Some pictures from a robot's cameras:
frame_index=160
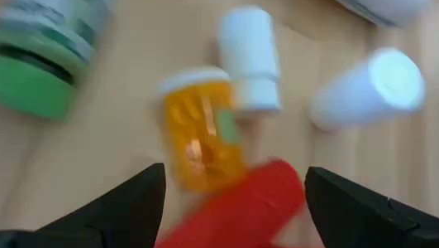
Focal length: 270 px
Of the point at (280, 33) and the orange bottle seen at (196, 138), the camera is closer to the orange bottle seen at (196, 138).
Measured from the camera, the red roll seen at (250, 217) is 6.0 in away.
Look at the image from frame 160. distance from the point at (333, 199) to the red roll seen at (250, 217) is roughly 3.0 in
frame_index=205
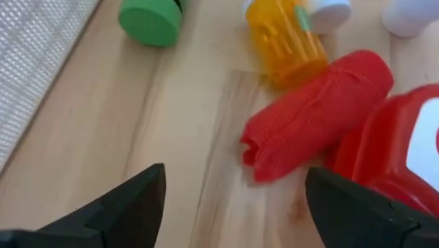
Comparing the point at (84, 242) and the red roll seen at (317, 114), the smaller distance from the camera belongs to the point at (84, 242).
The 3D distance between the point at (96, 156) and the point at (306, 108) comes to 6.0 in.
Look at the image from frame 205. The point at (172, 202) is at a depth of 7.3 in.
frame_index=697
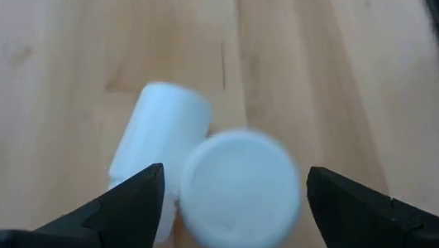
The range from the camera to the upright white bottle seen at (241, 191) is 3.3 in.
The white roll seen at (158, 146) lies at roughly 4.6 in from the camera.
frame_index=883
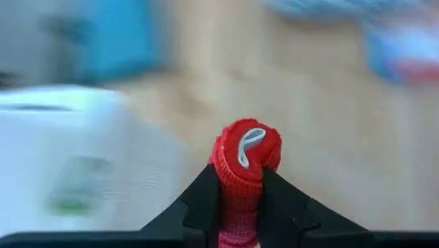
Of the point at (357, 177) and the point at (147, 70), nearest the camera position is the point at (357, 177).
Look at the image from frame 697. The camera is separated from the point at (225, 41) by 7.3 in.
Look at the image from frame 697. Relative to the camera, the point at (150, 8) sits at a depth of 7.5 in.
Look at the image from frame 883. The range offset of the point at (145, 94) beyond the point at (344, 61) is 4.2 in.
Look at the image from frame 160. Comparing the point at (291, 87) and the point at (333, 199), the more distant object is the point at (291, 87).
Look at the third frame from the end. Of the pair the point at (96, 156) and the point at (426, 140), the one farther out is the point at (96, 156).
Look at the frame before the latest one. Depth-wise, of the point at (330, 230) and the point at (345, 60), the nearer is the point at (330, 230).
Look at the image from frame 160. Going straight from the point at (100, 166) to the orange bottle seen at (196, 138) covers 2.6 in.
